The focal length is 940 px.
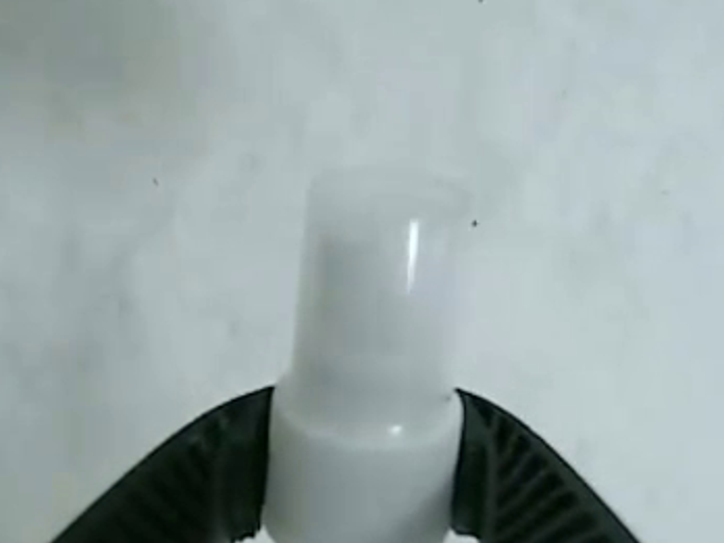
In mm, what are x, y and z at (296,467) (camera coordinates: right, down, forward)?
(-9, 26, 121)

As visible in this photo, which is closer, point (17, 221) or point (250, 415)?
point (250, 415)

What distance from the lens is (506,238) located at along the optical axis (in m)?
0.204

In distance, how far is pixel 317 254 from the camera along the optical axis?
11.9 cm

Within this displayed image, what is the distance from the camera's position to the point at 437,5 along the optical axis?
19.4 cm

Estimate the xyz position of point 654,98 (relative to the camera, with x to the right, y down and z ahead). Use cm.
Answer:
(6.3, -3.7, 20.1)

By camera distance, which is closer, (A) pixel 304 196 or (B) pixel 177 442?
(B) pixel 177 442

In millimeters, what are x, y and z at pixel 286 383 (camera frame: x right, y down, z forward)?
(-10, 15, 126)

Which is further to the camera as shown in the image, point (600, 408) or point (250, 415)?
point (600, 408)

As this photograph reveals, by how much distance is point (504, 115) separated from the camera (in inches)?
7.85

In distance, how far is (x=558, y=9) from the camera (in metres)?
0.197

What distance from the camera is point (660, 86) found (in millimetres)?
201

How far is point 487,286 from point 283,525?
95 millimetres

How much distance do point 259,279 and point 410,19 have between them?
0.062m

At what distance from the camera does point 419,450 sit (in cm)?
12.0

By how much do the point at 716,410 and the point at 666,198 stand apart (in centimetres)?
5.2

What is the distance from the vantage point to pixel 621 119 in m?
0.201

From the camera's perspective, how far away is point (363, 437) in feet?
0.387

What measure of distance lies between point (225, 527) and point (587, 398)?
122 millimetres

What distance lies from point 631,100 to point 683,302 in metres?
0.047
